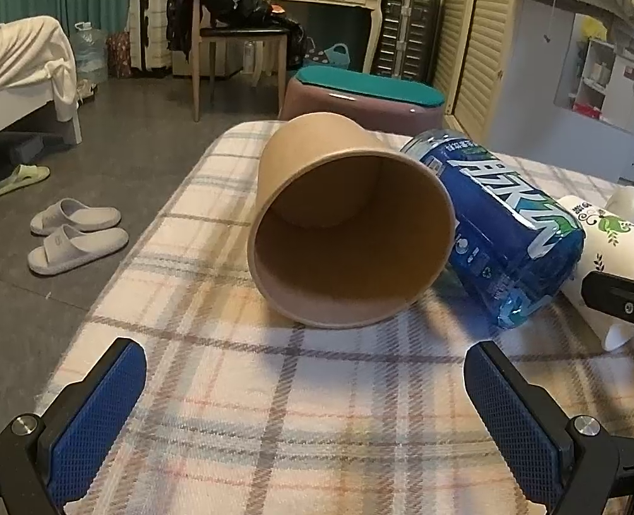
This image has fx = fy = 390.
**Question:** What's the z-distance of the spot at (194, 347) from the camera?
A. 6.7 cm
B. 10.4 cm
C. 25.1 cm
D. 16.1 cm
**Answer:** D. 16.1 cm

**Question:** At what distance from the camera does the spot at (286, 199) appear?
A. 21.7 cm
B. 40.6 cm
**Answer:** A. 21.7 cm

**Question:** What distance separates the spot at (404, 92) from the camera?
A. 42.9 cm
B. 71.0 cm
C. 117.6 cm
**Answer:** B. 71.0 cm

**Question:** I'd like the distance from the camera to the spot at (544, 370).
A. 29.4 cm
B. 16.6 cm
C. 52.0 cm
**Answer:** B. 16.6 cm

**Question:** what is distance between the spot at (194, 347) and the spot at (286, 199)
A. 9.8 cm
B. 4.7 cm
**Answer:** A. 9.8 cm

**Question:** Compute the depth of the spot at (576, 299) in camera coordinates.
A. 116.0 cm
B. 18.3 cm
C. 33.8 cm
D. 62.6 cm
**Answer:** B. 18.3 cm

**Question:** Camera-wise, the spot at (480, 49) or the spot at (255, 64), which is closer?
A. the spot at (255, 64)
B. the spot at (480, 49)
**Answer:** B. the spot at (480, 49)

